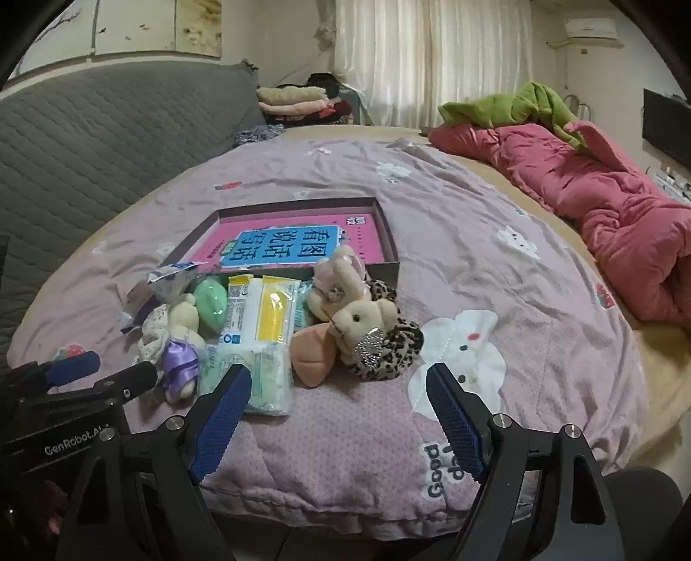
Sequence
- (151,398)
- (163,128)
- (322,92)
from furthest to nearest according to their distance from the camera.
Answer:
(322,92)
(163,128)
(151,398)

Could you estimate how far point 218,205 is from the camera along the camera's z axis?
52.2cm

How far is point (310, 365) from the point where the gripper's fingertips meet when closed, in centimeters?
7.8

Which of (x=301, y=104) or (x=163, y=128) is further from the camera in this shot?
(x=301, y=104)

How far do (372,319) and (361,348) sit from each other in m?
0.022

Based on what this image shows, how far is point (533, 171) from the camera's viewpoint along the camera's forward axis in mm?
597

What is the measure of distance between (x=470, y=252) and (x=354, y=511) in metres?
0.340

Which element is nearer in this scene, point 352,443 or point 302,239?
point 352,443

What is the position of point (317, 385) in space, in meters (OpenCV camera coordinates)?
(-0.019, 0.072, 0.208)

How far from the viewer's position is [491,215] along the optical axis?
44.8 cm

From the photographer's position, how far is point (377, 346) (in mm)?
185

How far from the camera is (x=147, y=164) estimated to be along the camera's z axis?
26.04 inches

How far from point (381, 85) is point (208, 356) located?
291.0cm

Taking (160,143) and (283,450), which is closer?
(283,450)

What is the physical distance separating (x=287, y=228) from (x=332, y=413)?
12.44 inches

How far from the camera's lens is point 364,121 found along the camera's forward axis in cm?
235.1

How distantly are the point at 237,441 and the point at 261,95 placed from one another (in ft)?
6.839

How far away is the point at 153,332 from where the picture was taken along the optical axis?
0.178m

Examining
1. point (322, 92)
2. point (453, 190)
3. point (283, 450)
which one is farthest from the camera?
point (322, 92)

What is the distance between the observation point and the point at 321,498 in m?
0.147

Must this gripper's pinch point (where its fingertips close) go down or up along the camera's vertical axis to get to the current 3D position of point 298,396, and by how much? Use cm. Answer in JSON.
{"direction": "down", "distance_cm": 4.4}

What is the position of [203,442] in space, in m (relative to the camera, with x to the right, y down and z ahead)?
(-0.043, 0.046, 0.067)

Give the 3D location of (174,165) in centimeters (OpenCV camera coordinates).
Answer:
(-64.8, -51.1, 79.9)

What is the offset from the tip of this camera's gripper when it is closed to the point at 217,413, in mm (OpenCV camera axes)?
(-44, 5, -49)

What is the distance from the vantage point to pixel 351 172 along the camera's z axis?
0.623 meters

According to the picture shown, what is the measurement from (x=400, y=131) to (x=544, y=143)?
935mm

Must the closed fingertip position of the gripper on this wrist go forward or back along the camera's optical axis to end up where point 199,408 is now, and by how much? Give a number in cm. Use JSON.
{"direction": "back", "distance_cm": 5.1}
